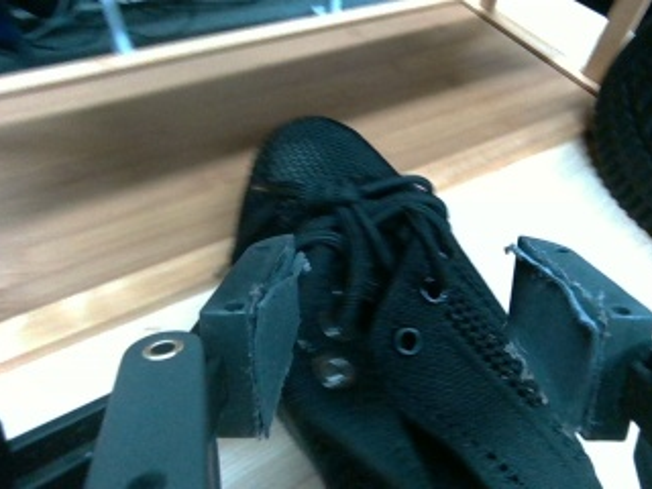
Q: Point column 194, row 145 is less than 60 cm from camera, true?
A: Yes.
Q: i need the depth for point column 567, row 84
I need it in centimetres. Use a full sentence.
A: The image puts point column 567, row 84 at a depth of 35.4 cm.
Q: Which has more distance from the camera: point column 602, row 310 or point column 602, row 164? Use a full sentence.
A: Between point column 602, row 164 and point column 602, row 310, the object deeper in the scene is point column 602, row 164.
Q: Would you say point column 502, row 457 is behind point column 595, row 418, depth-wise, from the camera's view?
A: Yes.
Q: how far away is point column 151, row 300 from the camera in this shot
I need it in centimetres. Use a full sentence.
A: From where the picture was taken, point column 151, row 300 is about 22.2 cm away.
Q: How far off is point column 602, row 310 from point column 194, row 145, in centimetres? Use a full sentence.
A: distance from point column 194, row 145 to point column 602, row 310 is roughly 27.3 cm
